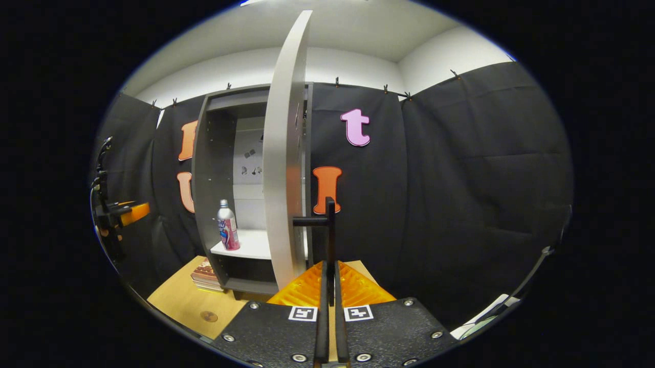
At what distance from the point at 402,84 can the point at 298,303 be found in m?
2.524

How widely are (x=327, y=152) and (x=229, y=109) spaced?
0.661m

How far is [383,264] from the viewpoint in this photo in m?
1.111

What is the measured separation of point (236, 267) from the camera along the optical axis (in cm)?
59.6

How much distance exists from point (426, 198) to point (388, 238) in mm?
437

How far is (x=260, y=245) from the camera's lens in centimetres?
55.9

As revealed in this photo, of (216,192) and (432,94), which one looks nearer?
(216,192)

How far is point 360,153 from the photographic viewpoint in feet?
3.479

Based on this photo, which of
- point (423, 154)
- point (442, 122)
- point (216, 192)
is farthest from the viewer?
point (423, 154)

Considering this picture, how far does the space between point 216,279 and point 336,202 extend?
2.874 ft

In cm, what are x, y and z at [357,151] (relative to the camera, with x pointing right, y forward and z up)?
(18.9, 105.7, 27.2)

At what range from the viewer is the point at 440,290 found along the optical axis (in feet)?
2.144

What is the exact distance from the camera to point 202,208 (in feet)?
1.494

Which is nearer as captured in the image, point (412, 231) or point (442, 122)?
point (442, 122)

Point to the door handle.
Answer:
(327,225)

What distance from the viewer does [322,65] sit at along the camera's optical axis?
4.771 feet

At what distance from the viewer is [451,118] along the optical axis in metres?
0.698

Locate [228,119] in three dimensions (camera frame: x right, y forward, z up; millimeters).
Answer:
(-477, 614, 366)
